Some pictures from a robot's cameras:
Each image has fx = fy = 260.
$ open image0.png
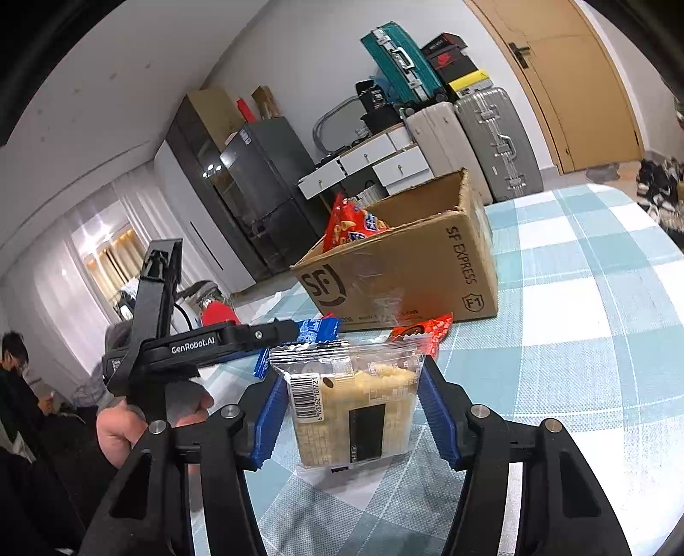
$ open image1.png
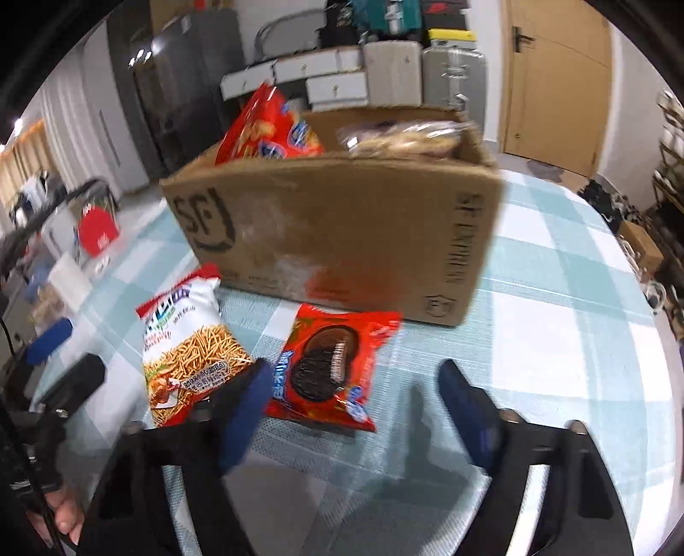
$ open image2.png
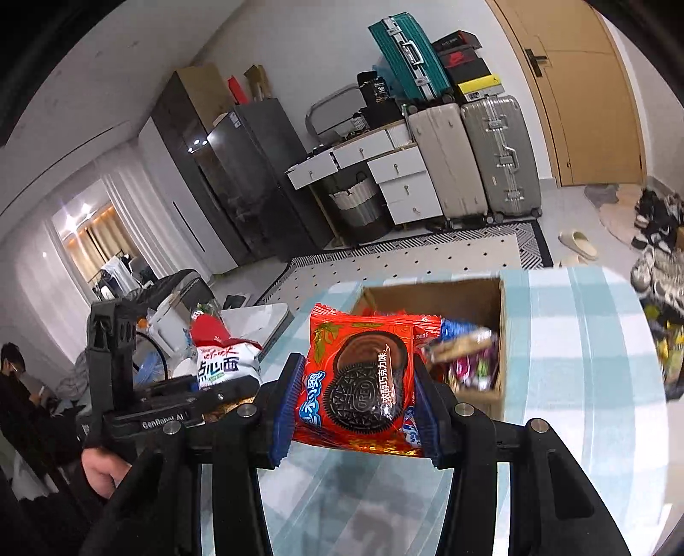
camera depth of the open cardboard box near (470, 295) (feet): 1
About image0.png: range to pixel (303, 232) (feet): 9
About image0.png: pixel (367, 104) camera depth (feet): 5
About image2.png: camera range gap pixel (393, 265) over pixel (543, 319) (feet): 5
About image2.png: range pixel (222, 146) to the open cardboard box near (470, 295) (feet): 9
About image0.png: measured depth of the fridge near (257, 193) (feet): 8
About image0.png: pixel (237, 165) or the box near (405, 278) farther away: pixel (237, 165)
